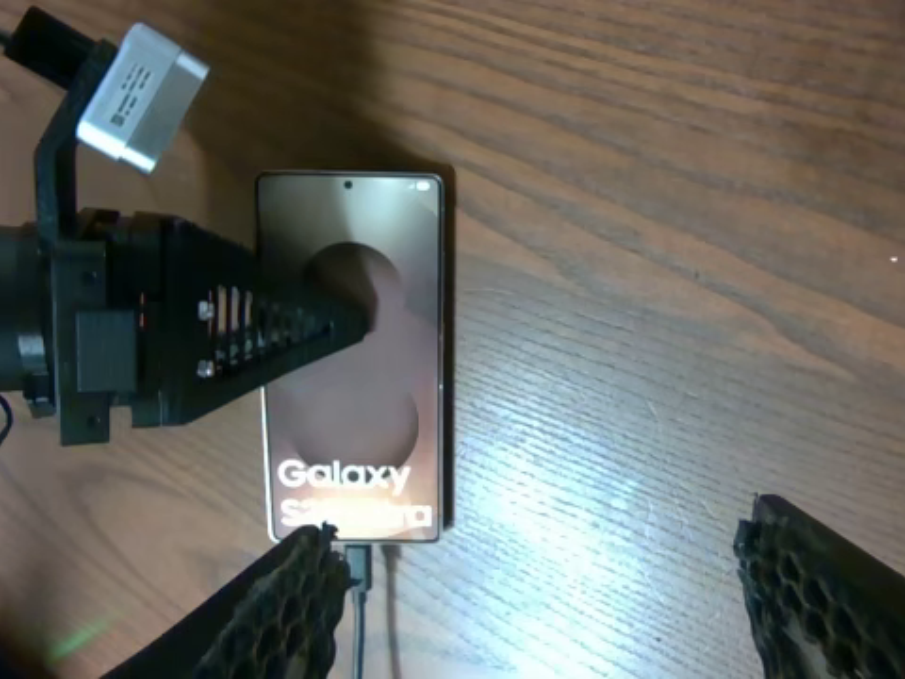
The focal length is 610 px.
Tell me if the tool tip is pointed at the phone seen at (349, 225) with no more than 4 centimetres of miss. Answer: nope
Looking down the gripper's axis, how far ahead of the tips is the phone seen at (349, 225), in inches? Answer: about 6.9 inches
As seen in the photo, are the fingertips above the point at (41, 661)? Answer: yep
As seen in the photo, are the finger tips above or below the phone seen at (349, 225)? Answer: below
